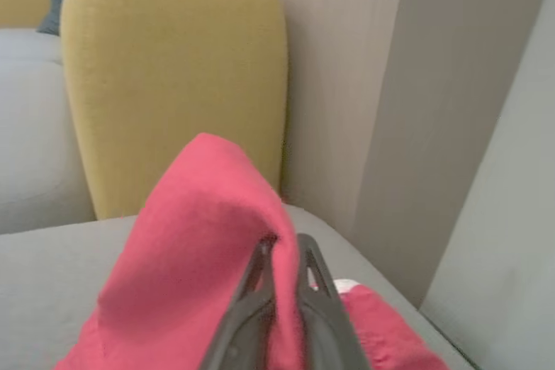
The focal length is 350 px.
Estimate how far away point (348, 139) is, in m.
0.44
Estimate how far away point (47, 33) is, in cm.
186.2
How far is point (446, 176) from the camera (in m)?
0.49
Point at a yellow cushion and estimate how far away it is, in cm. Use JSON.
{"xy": [172, 18], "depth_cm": 41.9}
